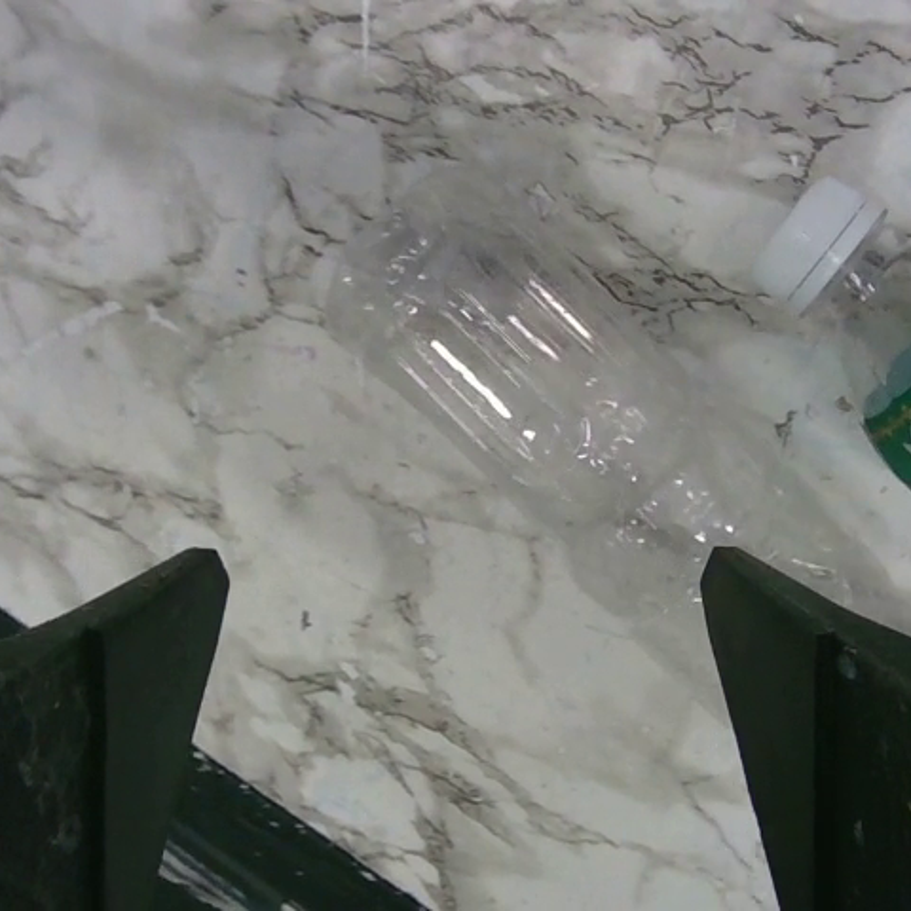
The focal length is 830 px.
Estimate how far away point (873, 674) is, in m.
0.086
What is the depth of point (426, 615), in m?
0.305
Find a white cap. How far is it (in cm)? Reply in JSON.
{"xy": [834, 219], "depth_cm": 18.3}
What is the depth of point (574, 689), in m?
0.291
